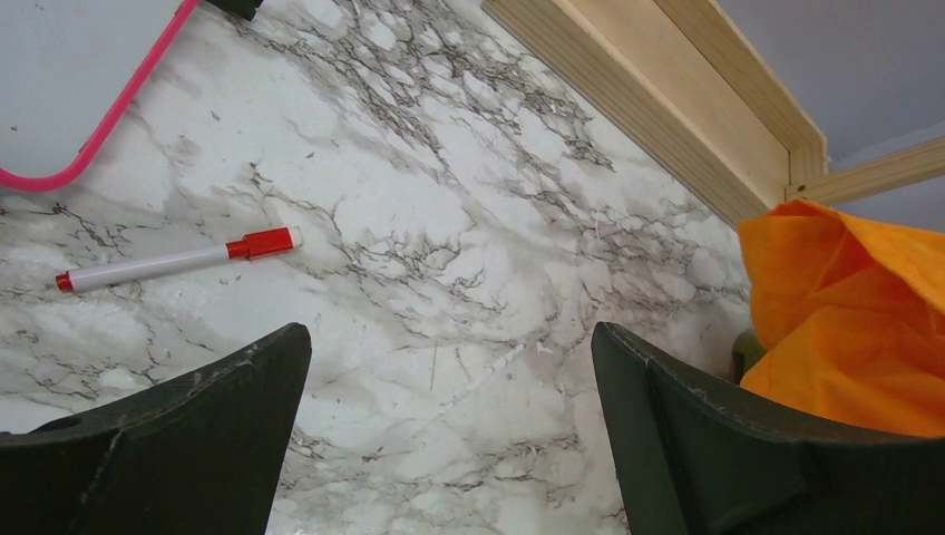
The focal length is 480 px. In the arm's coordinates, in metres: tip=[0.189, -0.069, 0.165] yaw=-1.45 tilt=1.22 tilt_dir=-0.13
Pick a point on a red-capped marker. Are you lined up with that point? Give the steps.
Red-capped marker: at (270, 242)
Where the gripper would land if lowered straight down: (305, 368)
Offset right in the image: about -0.029 m
Offset up in the image: about 0.066 m
Image right, in the arm's axes = (cos(yaw), sin(yaw)) = (cos(-1.45), sin(-1.45)) = (0.121, -0.993)
Image up, in the arm's axes = (-sin(yaw), cos(yaw)) = (0.993, 0.121)
Move = offset right * image right + offset up * image up = -0.029 * (0.121, -0.993) + 0.066 * (0.993, 0.121) = (0.062, 0.037) m
New position = tip + move = (0.189, -0.069) + (0.062, 0.037) = (0.251, -0.032) m
Distance to move = sqrt(0.062^2 + 0.037^2) = 0.072 m
Lined up (within 0.02 m)? 0.072 >= 0.02, so no
